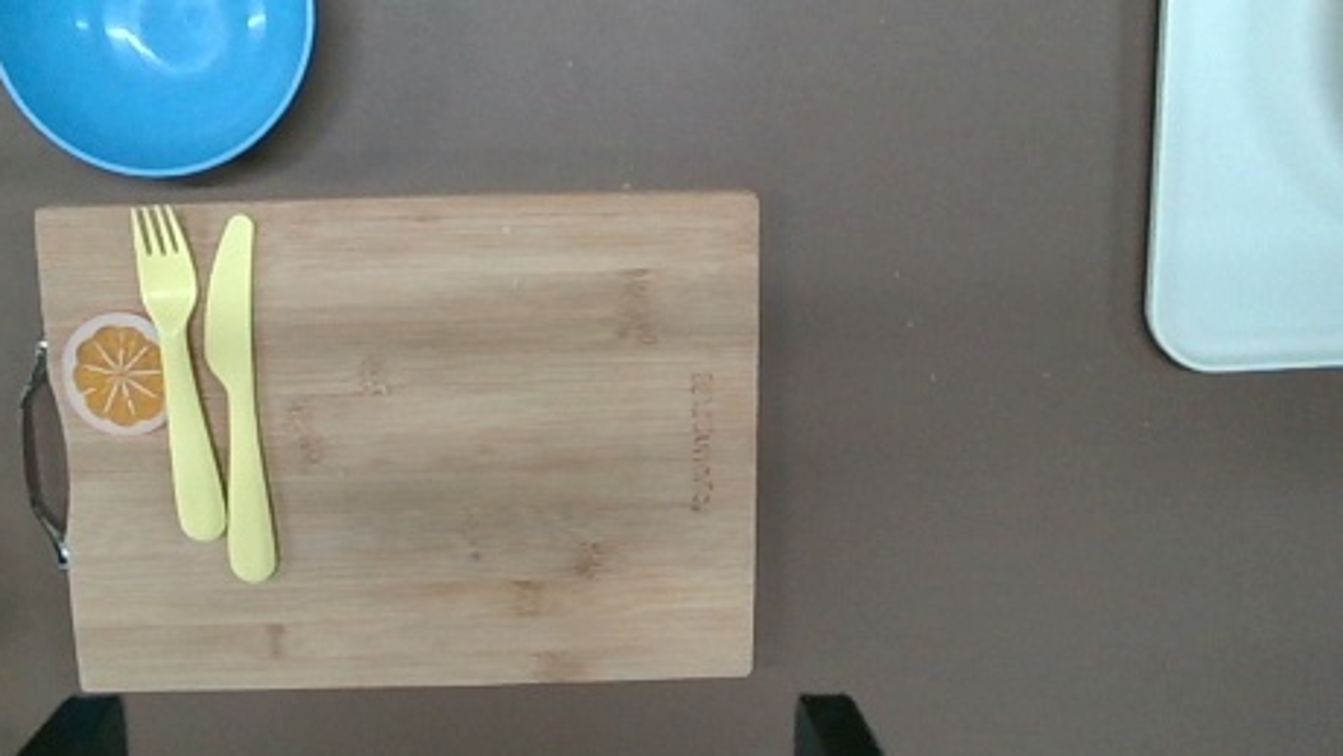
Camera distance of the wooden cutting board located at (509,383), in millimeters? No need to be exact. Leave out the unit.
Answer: 532
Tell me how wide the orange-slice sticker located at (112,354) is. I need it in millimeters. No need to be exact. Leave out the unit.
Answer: 47
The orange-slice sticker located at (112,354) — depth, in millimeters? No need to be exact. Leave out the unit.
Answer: 523
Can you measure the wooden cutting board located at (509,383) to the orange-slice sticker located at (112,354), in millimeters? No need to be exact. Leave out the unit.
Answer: 185
